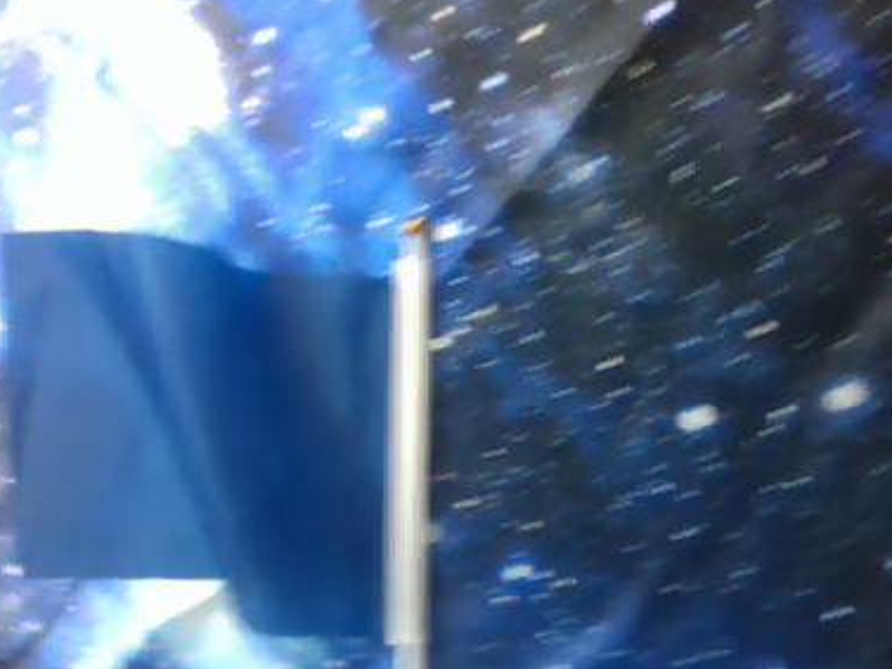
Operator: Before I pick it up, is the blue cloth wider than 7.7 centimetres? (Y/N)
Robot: Y
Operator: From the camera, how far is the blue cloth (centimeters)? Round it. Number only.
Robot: 39
